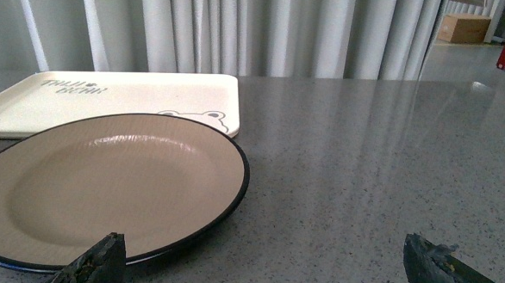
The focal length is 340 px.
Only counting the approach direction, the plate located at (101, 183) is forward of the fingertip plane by 19 centimeters.
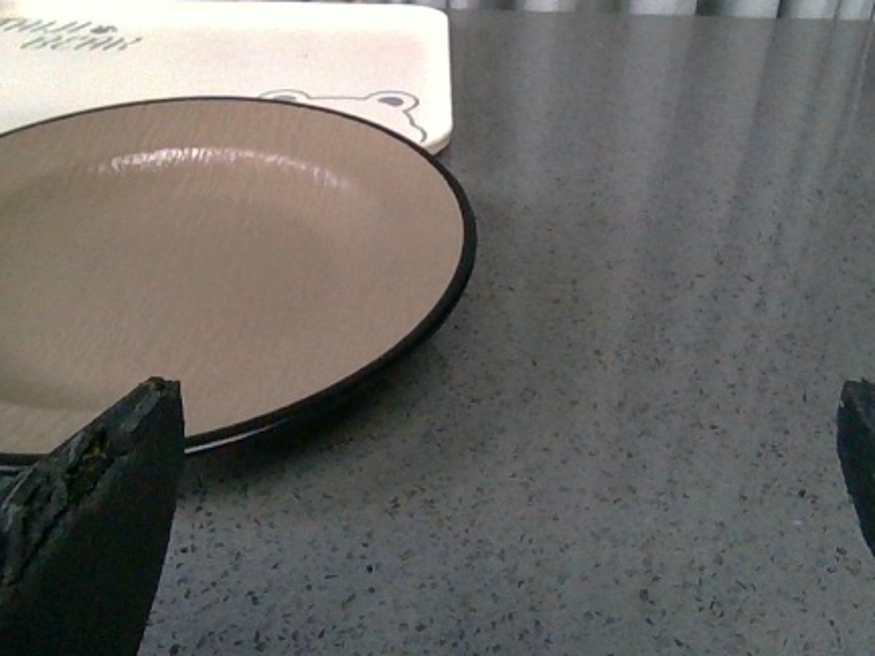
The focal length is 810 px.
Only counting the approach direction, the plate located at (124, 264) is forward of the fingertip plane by 19 centimeters.
